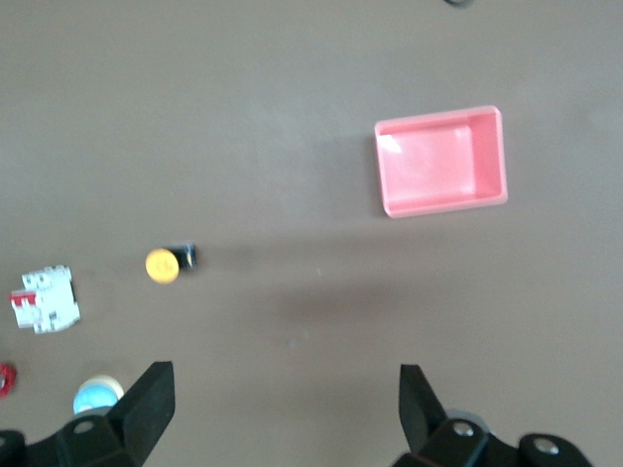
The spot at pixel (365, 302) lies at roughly 54.1 cm from the camera.
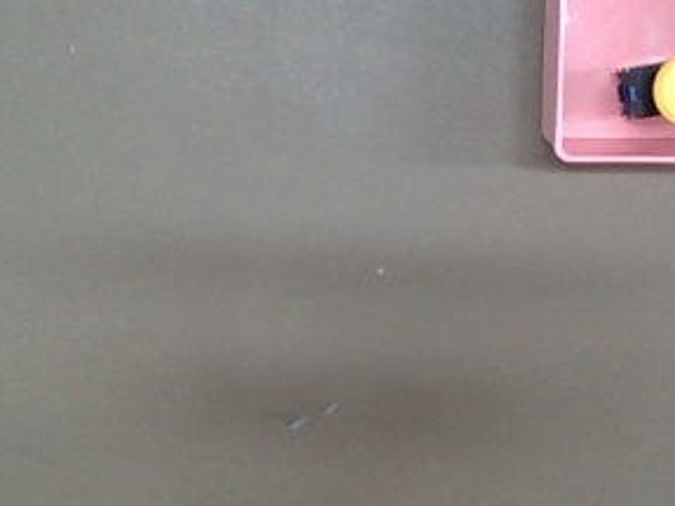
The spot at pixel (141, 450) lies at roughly 58.6 cm from the camera.
